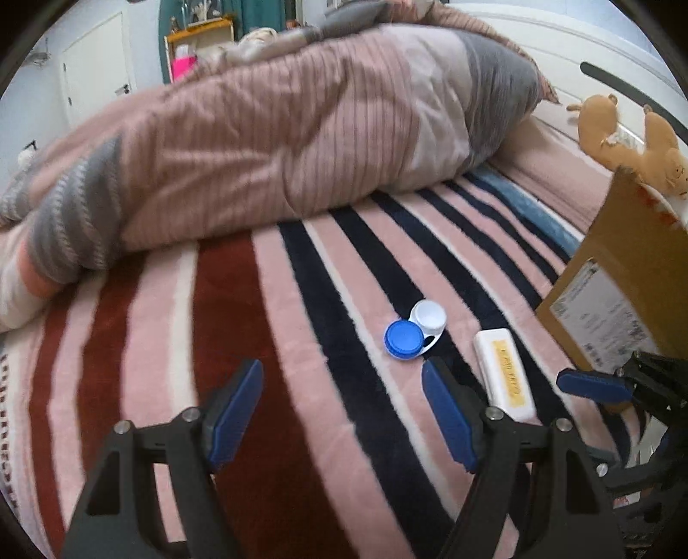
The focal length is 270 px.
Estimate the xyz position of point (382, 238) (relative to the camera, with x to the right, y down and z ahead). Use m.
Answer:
(0.045, -0.060, 0.292)

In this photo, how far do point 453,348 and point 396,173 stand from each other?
8.99 inches

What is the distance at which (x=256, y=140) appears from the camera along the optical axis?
0.25 metres

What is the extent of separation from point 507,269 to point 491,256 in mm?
26

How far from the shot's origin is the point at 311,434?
0.16 meters

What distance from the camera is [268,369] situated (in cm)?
18.7

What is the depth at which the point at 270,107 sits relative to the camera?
0.23 metres

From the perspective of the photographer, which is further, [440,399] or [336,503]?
[336,503]

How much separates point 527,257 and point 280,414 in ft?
1.06

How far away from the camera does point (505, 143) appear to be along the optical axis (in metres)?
0.41

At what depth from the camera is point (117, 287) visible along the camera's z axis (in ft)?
0.78

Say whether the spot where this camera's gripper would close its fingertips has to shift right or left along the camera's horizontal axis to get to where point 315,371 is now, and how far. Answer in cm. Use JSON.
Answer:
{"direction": "left", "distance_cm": 2.0}

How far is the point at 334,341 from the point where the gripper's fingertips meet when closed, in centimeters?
7.5

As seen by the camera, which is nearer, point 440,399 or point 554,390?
point 440,399

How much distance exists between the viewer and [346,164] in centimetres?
28.4

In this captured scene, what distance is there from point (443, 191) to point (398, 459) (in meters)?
0.37

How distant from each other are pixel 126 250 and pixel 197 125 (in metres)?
0.18

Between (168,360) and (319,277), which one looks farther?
(319,277)

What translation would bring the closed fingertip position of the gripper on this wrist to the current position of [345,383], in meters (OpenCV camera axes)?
(0.002, 0.032, 0.052)

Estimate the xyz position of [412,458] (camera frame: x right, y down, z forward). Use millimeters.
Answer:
(46, 111, 146)

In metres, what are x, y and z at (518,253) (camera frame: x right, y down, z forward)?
(0.221, -0.048, 0.277)

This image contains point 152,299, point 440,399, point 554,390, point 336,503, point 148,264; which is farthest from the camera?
point 148,264

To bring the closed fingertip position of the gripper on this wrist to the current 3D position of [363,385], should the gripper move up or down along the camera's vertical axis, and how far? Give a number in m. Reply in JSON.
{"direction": "down", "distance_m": 0.033}

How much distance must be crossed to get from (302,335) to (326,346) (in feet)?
0.07

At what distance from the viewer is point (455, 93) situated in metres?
0.28

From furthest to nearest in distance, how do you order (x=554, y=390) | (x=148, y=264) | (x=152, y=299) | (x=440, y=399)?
(x=148, y=264), (x=152, y=299), (x=554, y=390), (x=440, y=399)

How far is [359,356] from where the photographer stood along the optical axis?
0.646ft
